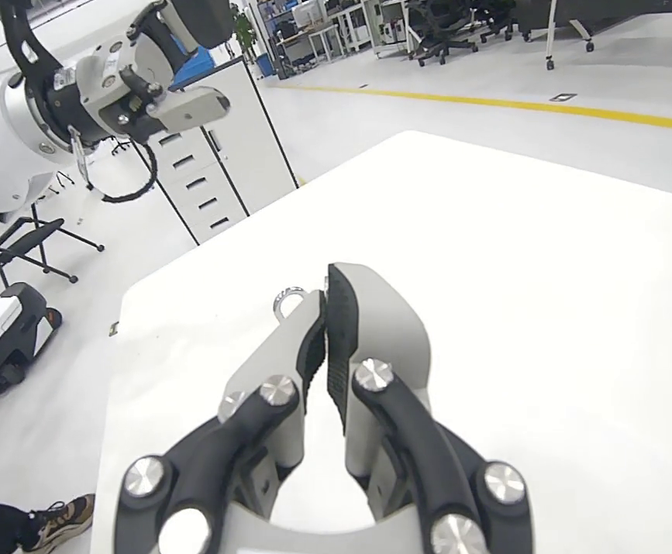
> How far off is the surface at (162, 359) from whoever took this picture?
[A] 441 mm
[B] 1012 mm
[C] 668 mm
A
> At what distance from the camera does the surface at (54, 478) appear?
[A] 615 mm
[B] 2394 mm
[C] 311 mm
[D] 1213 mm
D
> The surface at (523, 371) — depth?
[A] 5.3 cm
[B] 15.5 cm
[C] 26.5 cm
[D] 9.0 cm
C
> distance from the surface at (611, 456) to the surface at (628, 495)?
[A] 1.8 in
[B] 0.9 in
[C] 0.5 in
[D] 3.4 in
B
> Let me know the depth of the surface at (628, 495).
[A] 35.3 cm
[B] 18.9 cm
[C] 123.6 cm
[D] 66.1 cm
B
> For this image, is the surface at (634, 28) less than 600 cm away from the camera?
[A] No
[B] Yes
B
